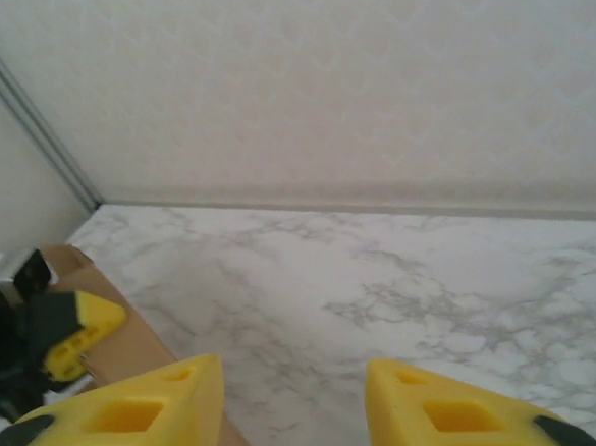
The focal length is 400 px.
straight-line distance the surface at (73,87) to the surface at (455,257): 0.643 metres
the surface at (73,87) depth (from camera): 0.651 metres
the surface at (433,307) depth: 0.441 metres
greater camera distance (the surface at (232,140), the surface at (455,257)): the surface at (232,140)
